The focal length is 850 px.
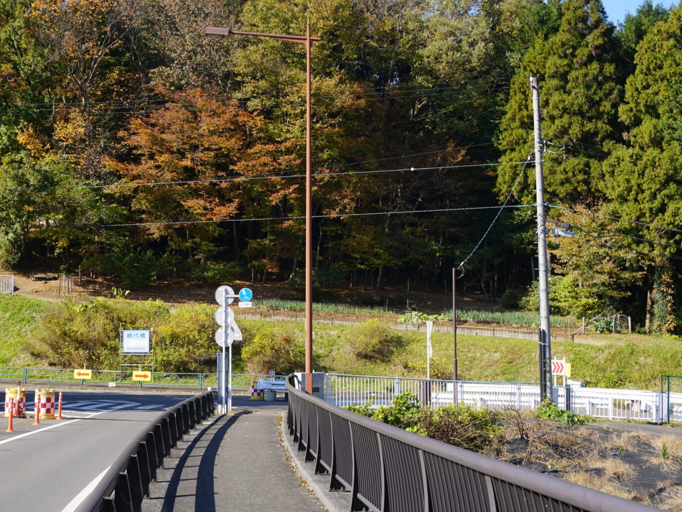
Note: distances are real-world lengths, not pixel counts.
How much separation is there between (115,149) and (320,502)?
50648 millimetres

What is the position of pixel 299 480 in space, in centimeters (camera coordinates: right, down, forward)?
(-63, 342, 1293)

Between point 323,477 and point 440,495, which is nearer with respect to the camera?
point 440,495

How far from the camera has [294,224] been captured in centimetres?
6001

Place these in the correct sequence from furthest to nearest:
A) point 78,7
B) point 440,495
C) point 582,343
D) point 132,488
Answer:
point 78,7 → point 582,343 → point 132,488 → point 440,495

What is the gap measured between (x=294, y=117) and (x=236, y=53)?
619cm

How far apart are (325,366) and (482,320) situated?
12.2 meters

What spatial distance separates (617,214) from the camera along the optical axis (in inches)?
2144

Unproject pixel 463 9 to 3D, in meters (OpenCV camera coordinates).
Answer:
(9.19, -18.61, 66.26)

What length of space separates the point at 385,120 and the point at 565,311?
18987 millimetres

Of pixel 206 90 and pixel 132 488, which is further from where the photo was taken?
pixel 206 90

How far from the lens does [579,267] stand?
53867mm

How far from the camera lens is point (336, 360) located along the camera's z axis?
47.5m

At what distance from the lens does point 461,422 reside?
52.7 ft

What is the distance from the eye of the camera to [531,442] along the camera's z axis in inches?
704

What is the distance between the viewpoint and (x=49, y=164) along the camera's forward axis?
5401 cm

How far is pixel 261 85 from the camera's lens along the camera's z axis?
57.8 m

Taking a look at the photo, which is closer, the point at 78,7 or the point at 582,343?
the point at 582,343

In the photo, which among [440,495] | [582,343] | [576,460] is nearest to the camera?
[440,495]

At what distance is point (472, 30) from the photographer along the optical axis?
2534 inches

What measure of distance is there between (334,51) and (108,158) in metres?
19.7

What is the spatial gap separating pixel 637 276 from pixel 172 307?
28.5m

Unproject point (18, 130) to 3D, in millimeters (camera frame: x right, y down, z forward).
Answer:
(-22330, -8713, 58032)
